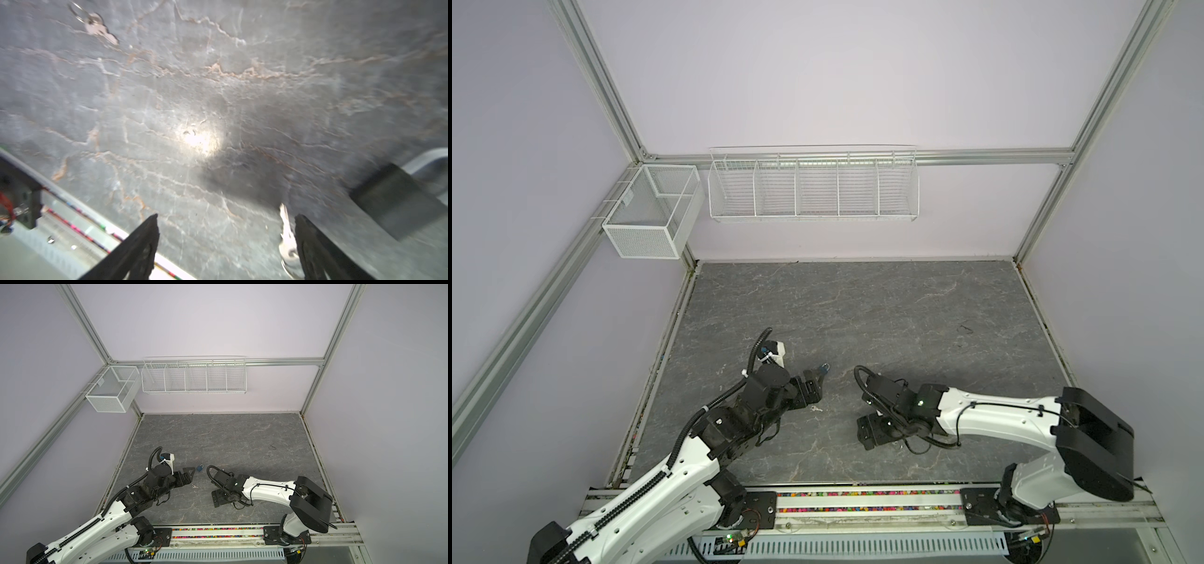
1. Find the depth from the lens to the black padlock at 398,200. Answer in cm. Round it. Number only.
8
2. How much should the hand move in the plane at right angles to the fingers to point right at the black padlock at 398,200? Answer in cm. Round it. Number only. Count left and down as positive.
[-9, -2]
